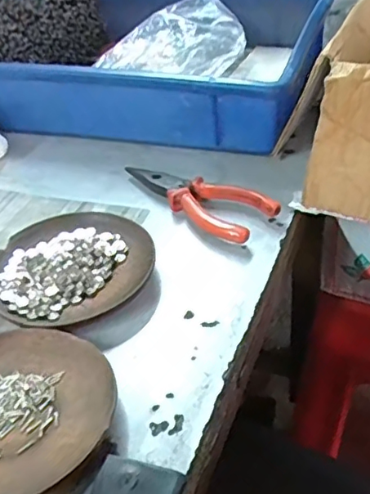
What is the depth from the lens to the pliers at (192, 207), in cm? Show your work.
Opposite edges: (124, 170), (281, 208)
Physical size across the view ≈ 13.0 cm
Size in the image = √((281 − 124)² + (208 − 170)²) = 162 px
Focal length ≈ 560 px
Depth = focal length × physical size / size in the image = 560 × 13.0 / 162 = 44.9 cm
